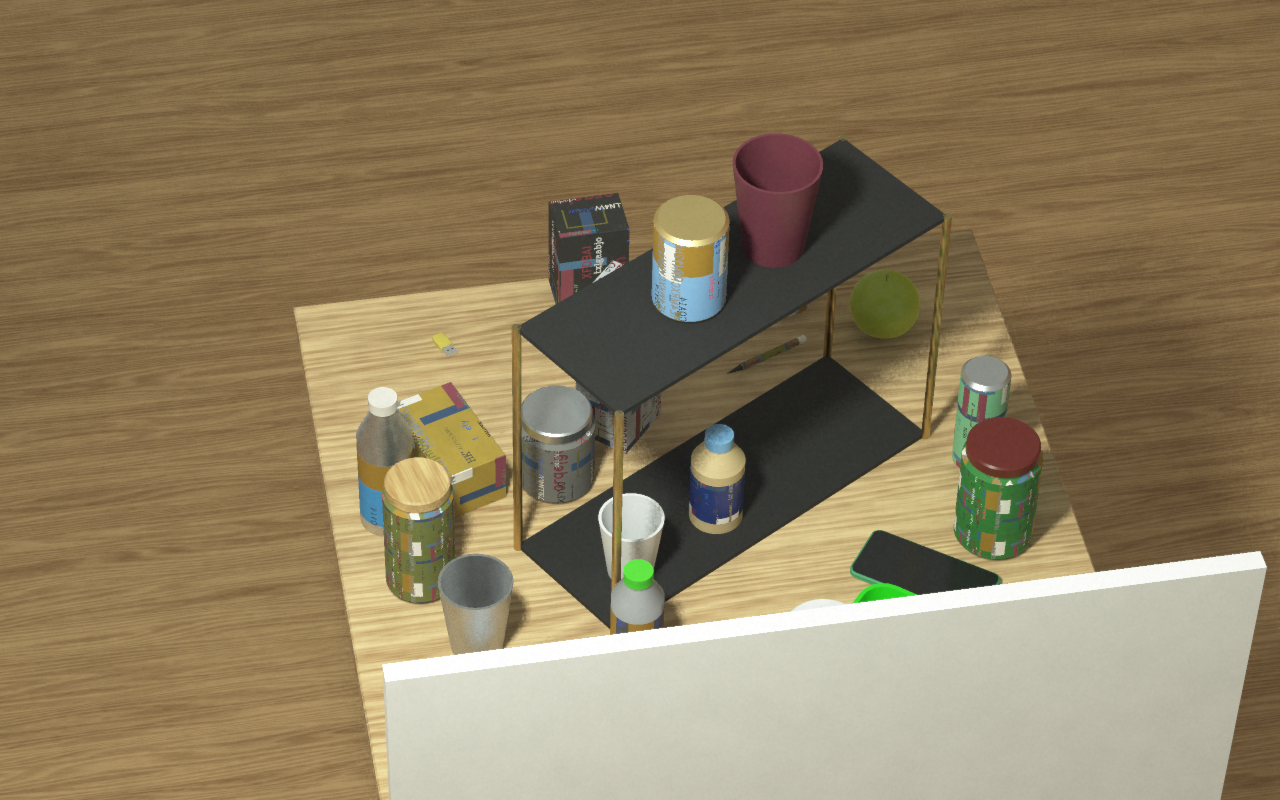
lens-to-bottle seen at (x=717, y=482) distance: 3.94 m
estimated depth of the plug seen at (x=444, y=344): 4.19 m
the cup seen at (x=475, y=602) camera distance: 3.89 m
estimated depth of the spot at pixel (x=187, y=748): 4.95 m
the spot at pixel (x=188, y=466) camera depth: 5.31 m
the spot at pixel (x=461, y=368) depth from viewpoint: 4.17 m
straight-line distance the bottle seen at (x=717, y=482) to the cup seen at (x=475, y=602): 0.28 m
